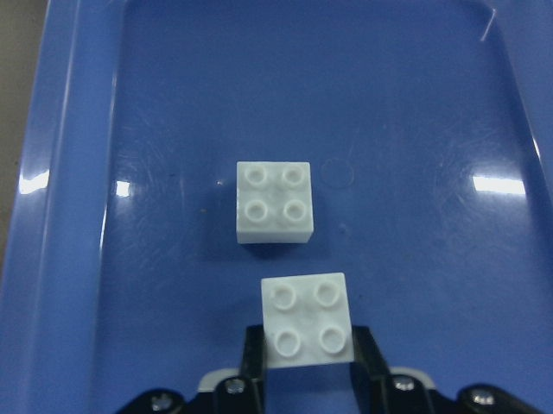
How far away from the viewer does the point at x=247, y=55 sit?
21.5 centimetres.
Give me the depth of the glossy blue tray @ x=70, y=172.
16.8 centimetres.
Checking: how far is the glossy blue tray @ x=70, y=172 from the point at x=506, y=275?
19.8 centimetres.
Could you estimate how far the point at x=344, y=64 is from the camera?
21.8 centimetres.
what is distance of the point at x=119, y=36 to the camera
21.4 centimetres.
